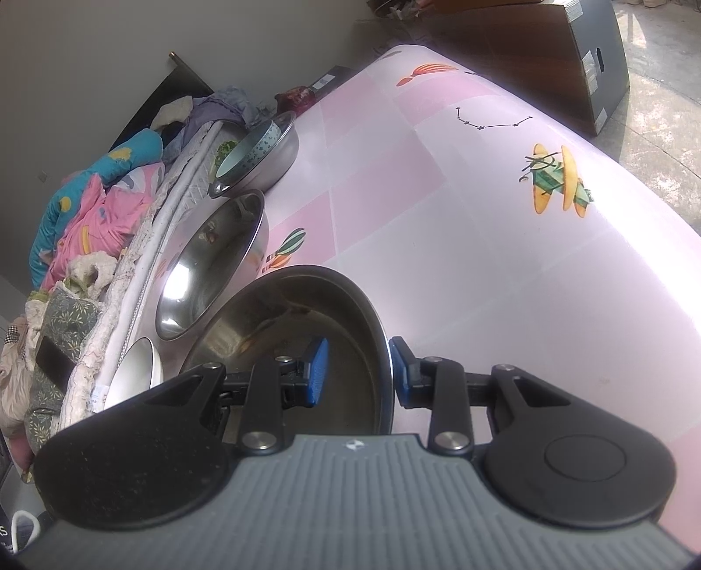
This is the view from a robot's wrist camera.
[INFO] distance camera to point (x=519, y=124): 8.4in
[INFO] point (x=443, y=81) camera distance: 12.8in
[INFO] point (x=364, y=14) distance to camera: 58.4in
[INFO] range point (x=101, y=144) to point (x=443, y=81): 92.8in
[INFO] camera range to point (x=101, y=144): 64.6in
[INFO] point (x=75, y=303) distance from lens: 21.7in
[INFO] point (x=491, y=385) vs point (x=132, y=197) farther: Point (x=132, y=197)
